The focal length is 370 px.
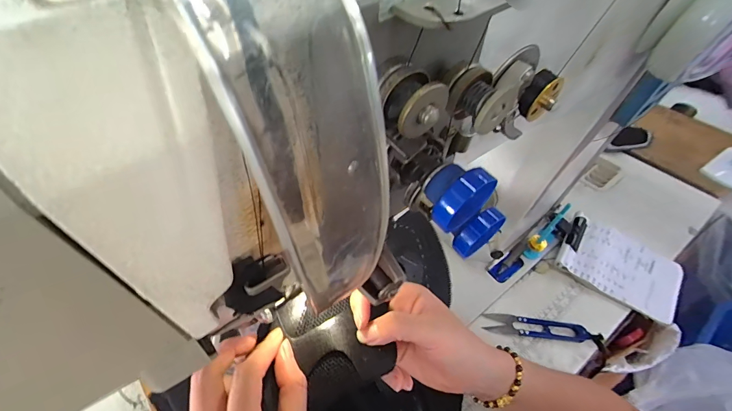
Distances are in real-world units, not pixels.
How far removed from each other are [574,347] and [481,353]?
239 mm

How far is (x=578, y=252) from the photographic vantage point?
0.517 metres

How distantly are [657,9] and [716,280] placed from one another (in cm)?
90.6

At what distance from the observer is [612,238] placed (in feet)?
1.740

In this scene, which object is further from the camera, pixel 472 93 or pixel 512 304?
pixel 512 304

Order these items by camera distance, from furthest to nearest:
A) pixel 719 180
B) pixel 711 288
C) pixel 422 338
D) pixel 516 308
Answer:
pixel 711 288, pixel 719 180, pixel 516 308, pixel 422 338

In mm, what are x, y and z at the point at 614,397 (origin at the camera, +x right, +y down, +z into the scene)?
(245, 190, 362)

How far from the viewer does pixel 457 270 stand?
0.494m

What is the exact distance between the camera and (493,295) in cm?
49.5

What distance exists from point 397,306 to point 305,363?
79mm

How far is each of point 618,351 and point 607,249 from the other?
134 mm

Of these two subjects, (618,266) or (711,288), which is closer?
(618,266)

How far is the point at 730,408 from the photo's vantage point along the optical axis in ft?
1.698

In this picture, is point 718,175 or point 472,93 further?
point 718,175

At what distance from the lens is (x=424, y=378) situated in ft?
0.953

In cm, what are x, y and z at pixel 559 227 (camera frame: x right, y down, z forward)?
(28.2, 3.2, 53.7)

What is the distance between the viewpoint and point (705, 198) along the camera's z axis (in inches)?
24.46

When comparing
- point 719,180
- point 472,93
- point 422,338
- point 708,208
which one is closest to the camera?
point 472,93

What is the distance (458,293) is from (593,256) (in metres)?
0.201

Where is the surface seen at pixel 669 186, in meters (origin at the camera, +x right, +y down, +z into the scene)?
(0.545, -0.034, 0.660)

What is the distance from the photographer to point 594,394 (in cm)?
35.5

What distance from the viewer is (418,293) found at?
28.0 centimetres

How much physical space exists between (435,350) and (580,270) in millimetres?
343
